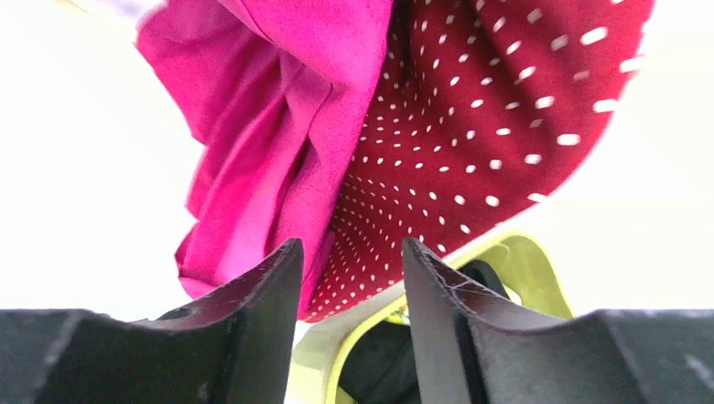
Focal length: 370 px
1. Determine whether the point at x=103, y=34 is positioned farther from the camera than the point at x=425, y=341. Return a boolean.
true
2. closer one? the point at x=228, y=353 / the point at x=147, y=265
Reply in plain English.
Going with the point at x=228, y=353.
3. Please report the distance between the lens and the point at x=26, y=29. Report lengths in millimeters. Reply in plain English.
It's 393 millimeters away.
